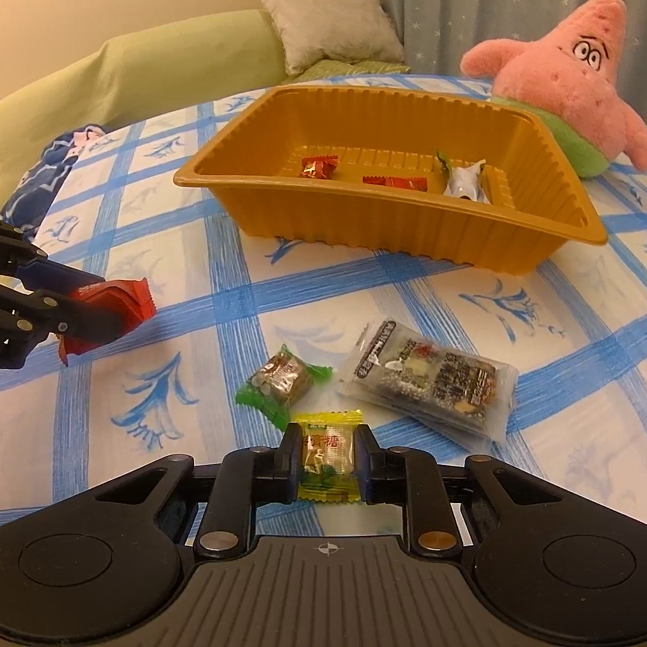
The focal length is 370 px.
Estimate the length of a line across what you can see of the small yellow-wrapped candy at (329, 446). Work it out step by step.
Physical size ≈ 3.5 cm
Endpoints: (329, 412), (331, 503)
Size in pixels = √((331 − 329)² + (503 − 412)²) = 91 px
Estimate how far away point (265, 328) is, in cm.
21.4
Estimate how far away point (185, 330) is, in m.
0.215
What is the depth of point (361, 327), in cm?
21.3
